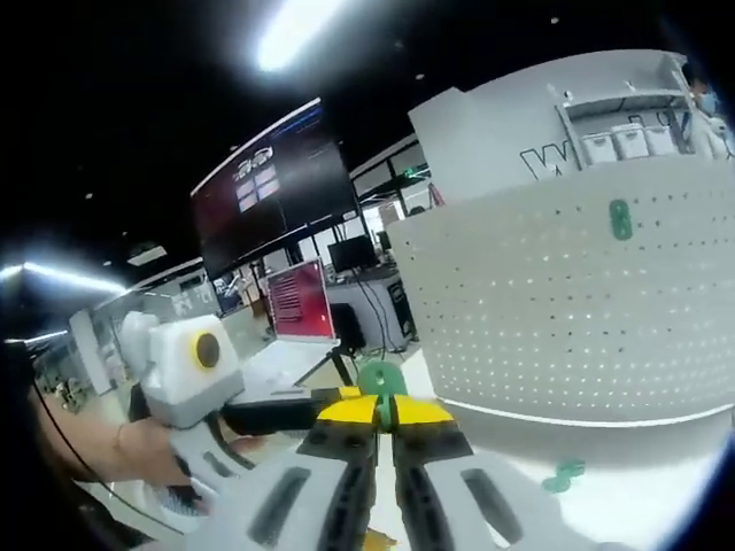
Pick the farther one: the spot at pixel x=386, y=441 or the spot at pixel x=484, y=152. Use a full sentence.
Ranking the spot at pixel x=386, y=441 and the spot at pixel x=484, y=152 by depth, the farther comes out as the spot at pixel x=484, y=152.

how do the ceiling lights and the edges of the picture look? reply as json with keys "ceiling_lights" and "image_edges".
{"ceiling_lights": "bright white, glaring", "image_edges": "dark and curved, like a fisheye lens"}

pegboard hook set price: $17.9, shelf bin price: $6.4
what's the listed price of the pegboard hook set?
the pegboard hook set is listed at $17.9.

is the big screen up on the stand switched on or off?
switched on

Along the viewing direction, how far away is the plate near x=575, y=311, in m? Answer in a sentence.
The distance between the camera and the plate near x=575, y=311 comes out to 0.228m.

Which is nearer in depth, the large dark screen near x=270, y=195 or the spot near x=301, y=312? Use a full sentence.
Between the large dark screen near x=270, y=195 and the spot near x=301, y=312, the one closer to the camera is the large dark screen.

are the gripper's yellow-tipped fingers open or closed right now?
closed on a green piece

